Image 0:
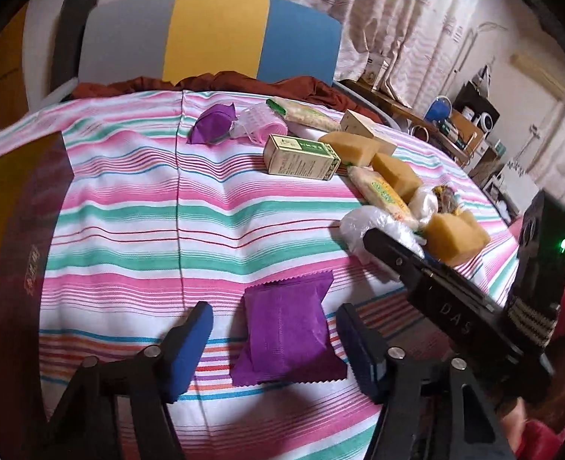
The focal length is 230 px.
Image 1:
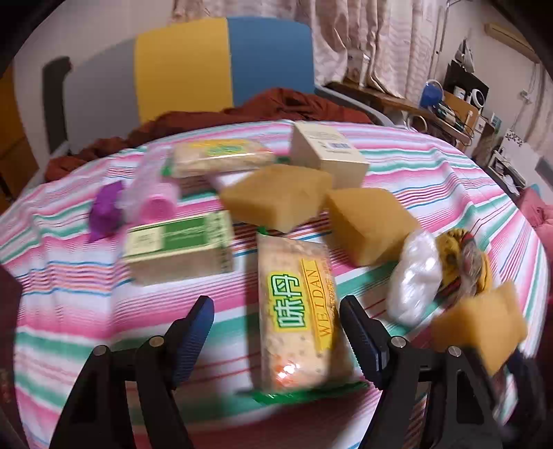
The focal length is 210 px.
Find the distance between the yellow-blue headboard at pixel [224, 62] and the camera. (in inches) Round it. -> Maybe 23 inches.
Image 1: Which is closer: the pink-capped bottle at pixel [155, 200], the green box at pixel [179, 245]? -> It looks like the green box is nearer.
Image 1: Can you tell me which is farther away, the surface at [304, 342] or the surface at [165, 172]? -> Looks like the surface at [165, 172].
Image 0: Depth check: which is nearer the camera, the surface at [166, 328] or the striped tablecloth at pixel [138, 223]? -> The nearer one is the surface at [166, 328].
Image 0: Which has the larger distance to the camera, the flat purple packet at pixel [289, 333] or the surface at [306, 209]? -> I'd go with the surface at [306, 209].
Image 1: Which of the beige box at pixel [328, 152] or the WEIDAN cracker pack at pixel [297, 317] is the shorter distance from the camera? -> It looks like the WEIDAN cracker pack is nearer.
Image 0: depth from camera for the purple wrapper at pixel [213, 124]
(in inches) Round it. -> It's 9 inches away.
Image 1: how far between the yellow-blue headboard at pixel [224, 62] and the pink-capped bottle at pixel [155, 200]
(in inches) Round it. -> Roughly 31 inches in a straight line.
